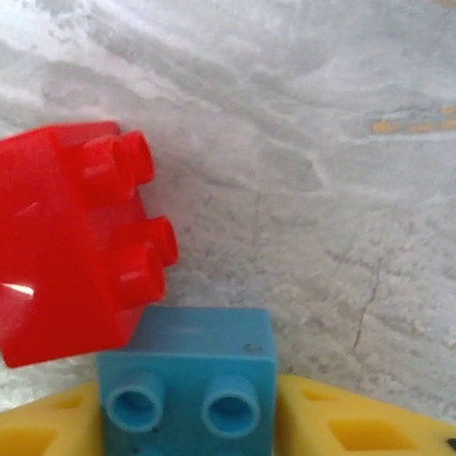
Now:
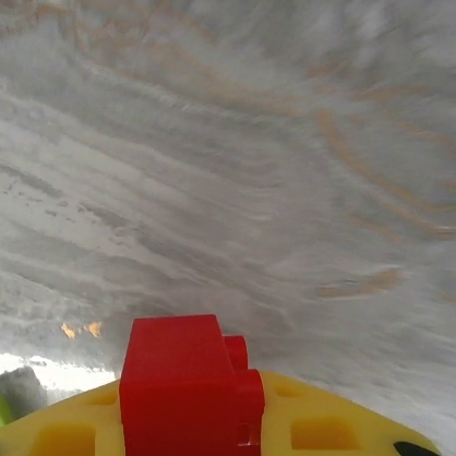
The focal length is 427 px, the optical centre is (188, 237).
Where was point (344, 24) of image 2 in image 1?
out of view
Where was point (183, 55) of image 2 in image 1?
out of view
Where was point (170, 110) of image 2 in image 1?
out of view
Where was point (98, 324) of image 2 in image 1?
hidden
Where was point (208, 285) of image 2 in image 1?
[197, 109]
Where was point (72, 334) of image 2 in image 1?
hidden
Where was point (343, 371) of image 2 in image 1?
[396, 253]
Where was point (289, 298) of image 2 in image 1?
[322, 134]
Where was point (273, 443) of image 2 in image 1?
on the gripper
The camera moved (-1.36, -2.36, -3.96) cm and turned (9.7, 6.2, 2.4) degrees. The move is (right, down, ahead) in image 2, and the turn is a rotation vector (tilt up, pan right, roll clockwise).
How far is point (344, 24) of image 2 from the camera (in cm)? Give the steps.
Match in image 1: out of view, so can't triangulate
Depth ≈ 11.3 cm
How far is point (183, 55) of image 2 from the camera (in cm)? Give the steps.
Match in image 1: out of view, so can't triangulate
Depth ≈ 11.4 cm
